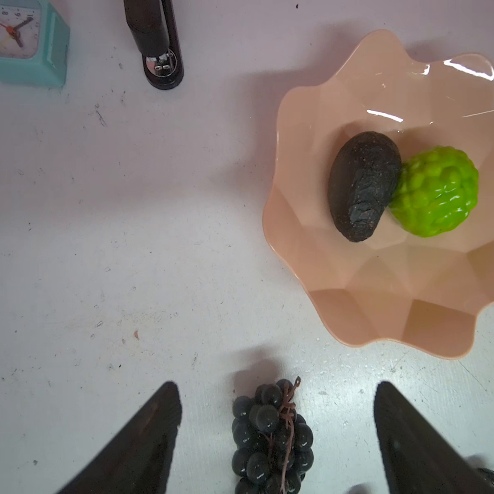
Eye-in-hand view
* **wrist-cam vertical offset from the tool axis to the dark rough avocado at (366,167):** up: 4 centimeters
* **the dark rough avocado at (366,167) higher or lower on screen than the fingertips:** higher
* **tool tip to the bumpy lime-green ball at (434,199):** 20 centimeters
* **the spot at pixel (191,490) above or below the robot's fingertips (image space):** below
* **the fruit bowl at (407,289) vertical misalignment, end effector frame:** down: 7 centimeters
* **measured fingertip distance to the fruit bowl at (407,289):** 22 centimeters
